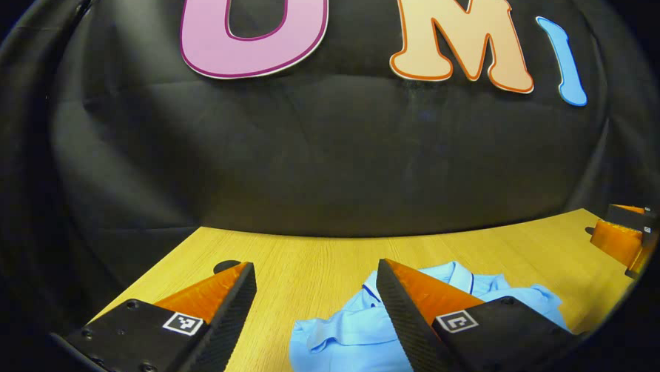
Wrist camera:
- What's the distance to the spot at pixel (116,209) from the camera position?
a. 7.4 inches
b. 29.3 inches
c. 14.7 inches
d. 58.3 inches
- c
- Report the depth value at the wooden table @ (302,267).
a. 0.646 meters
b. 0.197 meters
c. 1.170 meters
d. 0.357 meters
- d
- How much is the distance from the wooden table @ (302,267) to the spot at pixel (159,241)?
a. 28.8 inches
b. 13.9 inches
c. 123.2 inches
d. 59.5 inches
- b
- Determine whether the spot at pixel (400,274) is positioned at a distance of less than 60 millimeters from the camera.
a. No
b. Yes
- a
